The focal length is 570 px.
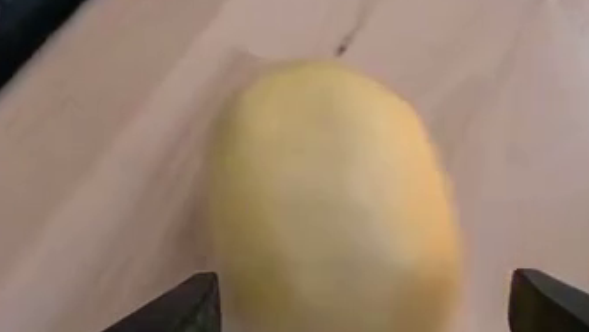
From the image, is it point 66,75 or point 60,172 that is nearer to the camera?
point 60,172

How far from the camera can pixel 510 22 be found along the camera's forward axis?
189mm

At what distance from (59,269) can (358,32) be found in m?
0.115

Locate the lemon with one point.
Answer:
(341, 216)

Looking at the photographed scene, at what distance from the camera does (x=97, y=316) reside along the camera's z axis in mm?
138

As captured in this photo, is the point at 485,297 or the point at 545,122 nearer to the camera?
the point at 485,297

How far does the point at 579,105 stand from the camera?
17.2cm

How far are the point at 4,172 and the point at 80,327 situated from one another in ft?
0.177

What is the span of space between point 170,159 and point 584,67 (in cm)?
13.0

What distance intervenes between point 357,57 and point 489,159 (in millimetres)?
53

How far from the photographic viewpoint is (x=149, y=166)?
0.162 metres

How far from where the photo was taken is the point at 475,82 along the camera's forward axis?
177mm

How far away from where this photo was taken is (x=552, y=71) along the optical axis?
0.178m

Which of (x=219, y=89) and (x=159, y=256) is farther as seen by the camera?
(x=219, y=89)

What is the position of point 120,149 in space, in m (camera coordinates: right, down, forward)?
(-0.050, -0.005, 0.165)

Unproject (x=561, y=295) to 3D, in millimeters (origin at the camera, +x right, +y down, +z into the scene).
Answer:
(43, 21, 90)

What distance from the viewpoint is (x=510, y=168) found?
161 mm

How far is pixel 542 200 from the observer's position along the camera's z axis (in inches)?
6.11
